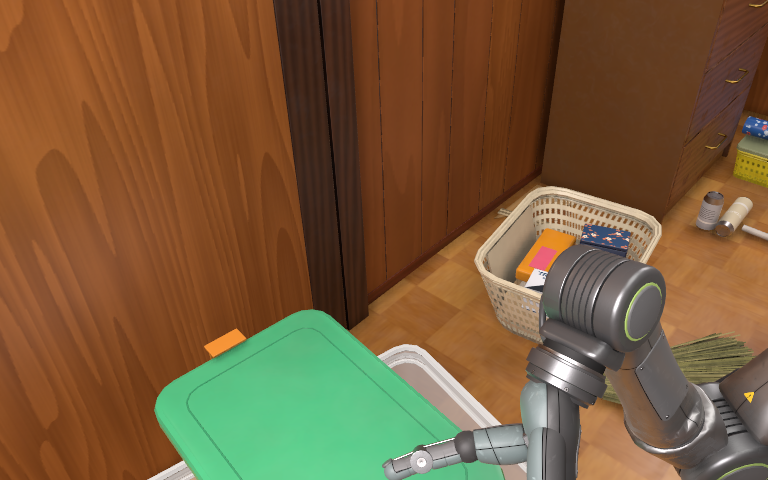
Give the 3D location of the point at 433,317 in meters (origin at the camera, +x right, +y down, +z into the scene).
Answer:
(0.122, 0.191, 1.594)

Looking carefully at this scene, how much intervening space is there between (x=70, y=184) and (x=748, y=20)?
65.66 inches

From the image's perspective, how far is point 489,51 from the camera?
1.60 metres

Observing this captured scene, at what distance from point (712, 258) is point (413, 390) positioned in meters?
1.28

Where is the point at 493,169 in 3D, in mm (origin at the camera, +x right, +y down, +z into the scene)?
(315, -203, 1857)

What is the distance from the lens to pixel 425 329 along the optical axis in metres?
1.56

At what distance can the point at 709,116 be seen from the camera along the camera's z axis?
1.77 meters

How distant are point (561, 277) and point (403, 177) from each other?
102.9 centimetres

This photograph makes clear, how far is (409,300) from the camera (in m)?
1.65

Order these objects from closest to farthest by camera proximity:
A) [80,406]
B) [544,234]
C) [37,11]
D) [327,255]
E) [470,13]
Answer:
[37,11] → [80,406] → [327,255] → [470,13] → [544,234]

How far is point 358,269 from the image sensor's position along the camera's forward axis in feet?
4.89

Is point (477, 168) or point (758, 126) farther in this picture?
point (758, 126)

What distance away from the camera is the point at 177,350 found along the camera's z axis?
1.16 m

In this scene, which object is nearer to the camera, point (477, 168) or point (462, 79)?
point (462, 79)

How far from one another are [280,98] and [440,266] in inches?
31.05

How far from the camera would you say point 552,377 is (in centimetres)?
50.4

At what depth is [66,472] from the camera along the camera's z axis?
3.537 ft

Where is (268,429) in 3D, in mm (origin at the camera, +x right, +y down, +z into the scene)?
(-135, 221, 754)

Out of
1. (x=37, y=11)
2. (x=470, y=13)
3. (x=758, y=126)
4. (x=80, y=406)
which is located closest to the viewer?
(x=37, y=11)

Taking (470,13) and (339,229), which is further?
(470,13)

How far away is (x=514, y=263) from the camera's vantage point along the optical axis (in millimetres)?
1630

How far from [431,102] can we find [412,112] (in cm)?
6.8

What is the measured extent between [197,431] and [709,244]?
1.54 metres
